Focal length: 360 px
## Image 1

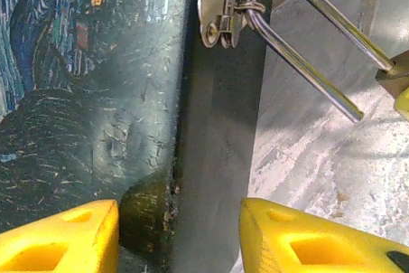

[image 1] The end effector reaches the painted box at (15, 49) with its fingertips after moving 4.8 centimeters to the left, 3.7 centimeters up and 2.8 centimeters forward.
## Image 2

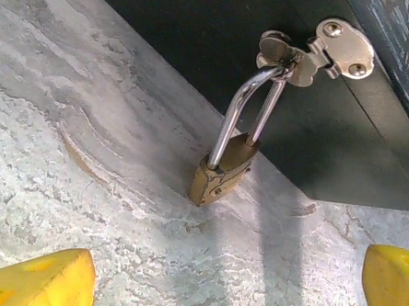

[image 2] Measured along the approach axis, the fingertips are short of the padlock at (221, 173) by 4.9 centimeters.
